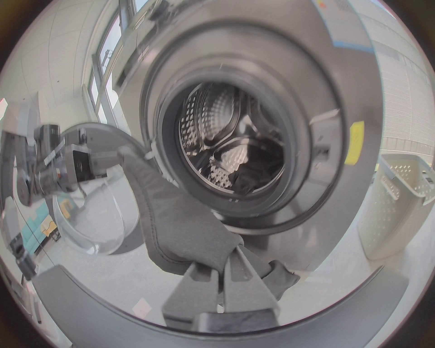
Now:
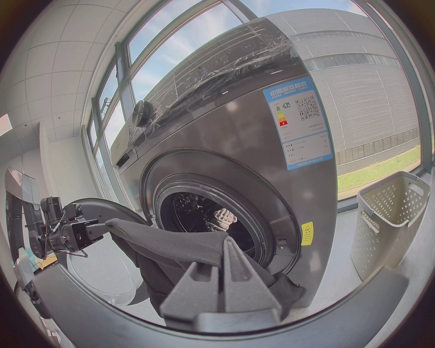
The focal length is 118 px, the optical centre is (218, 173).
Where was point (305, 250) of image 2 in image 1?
[346, 173]
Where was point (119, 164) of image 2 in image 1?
[119, 83]
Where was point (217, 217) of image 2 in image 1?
[225, 158]
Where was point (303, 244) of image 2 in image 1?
[347, 162]
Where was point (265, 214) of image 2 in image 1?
[306, 106]
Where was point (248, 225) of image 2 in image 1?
[281, 123]
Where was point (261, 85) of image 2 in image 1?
out of view
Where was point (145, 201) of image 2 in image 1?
[145, 119]
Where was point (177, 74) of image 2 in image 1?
out of view
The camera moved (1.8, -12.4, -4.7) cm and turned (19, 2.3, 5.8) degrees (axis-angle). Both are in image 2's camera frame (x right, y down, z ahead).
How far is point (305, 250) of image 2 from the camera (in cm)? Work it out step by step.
Match in image 1: (346, 173)
Lens distortion: too large to triangulate
Depth ≈ 16.7 cm
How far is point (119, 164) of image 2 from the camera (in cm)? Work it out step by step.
Match in image 1: (119, 83)
Lens distortion: too large to triangulate
Depth ≈ 33.5 cm
